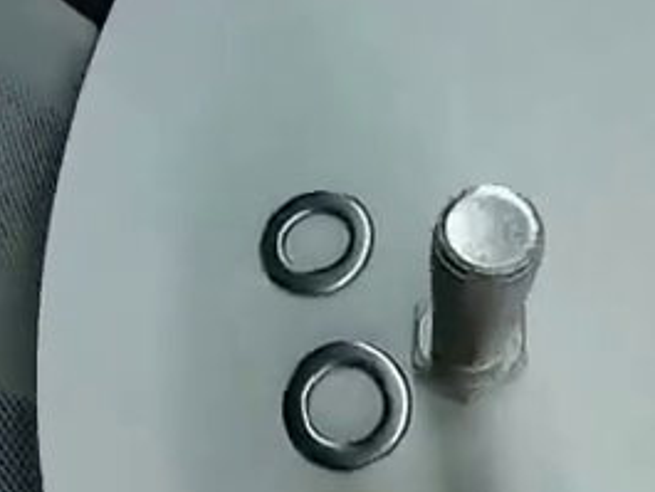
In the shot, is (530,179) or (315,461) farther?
(530,179)

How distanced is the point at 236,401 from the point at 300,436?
0.077ft

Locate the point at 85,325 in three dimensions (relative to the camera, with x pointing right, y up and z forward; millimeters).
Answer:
(-90, -24, 176)

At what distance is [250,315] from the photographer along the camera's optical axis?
163 millimetres

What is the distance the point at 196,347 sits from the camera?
0.161 meters

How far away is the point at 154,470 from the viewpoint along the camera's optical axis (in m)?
0.146

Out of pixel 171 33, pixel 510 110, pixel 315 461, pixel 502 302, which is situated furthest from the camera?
pixel 171 33

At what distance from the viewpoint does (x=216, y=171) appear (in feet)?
0.635

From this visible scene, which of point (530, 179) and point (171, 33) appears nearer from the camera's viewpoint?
point (530, 179)

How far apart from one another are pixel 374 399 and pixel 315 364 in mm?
20

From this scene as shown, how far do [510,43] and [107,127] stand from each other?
17.9cm

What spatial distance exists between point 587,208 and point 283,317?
10.5 cm

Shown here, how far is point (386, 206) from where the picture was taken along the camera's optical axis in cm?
17.2

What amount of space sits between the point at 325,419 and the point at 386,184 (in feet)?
0.262

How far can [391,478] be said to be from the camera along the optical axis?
0.430 ft

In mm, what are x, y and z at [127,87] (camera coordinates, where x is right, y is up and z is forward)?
(-100, 79, 234)

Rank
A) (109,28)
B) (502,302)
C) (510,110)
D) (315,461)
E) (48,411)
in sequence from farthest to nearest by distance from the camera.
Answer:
(109,28)
(510,110)
(48,411)
(315,461)
(502,302)

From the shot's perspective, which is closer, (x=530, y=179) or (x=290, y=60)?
(x=530, y=179)

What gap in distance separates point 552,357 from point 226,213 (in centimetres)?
11.9

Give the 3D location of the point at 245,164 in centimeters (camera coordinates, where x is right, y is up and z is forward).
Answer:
(-3.1, 3.1, 19.2)

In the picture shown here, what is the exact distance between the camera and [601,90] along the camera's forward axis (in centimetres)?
18.3

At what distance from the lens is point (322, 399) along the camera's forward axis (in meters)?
0.145

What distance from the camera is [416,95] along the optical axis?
0.637ft
